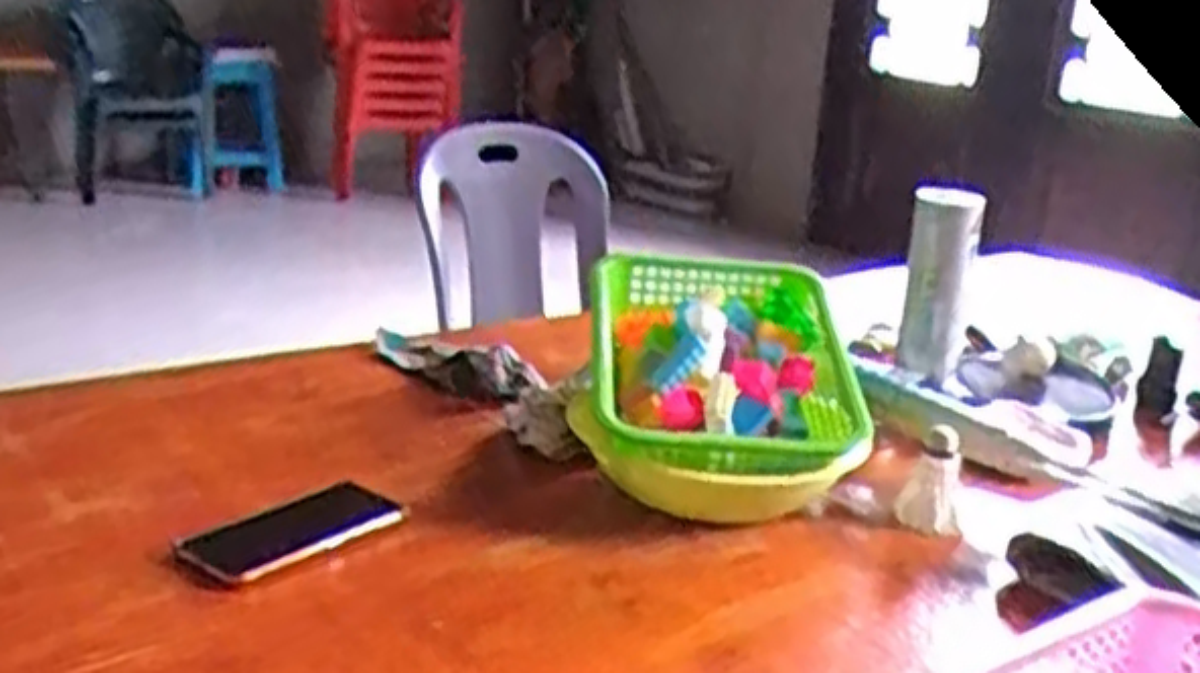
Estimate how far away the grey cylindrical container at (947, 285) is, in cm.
128.7
